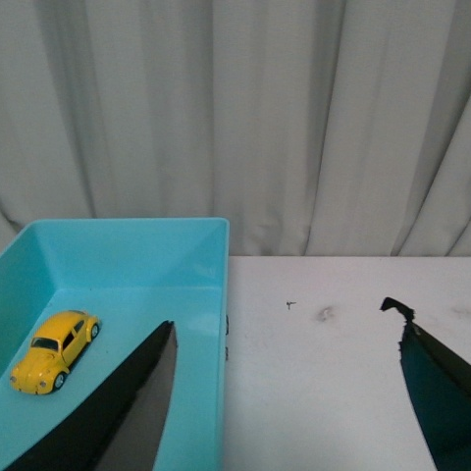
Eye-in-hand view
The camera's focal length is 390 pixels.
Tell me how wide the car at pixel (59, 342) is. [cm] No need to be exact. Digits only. 5
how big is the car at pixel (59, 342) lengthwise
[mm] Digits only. 93
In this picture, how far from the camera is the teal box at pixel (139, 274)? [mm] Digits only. 507
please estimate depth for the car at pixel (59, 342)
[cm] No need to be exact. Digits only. 38
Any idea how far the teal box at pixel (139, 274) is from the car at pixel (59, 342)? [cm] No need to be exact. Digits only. 14
